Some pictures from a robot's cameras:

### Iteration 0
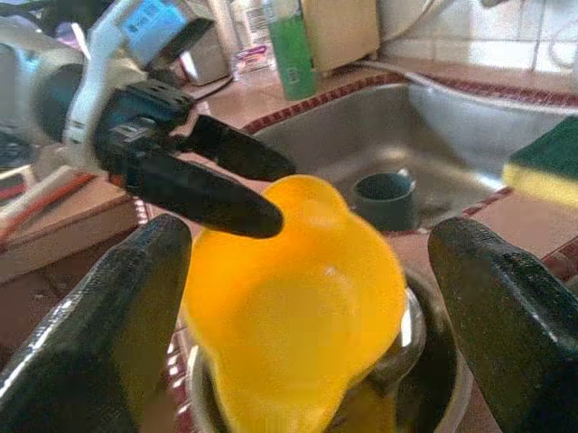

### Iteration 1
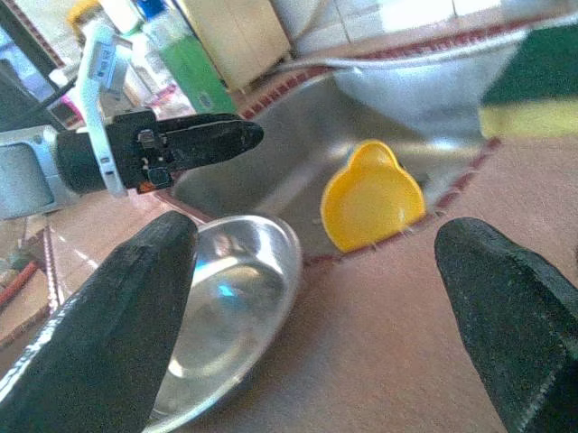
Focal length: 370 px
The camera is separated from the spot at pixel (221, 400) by 142 millimeters.
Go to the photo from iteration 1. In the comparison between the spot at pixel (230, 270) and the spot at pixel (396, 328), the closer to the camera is the spot at pixel (396, 328).
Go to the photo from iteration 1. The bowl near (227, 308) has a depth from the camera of 221 millimeters.
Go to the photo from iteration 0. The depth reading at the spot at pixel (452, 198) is 566 millimeters.
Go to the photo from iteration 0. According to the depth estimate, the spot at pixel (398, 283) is 176 millimeters from the camera.
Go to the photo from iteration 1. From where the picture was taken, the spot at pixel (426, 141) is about 500 millimeters away.
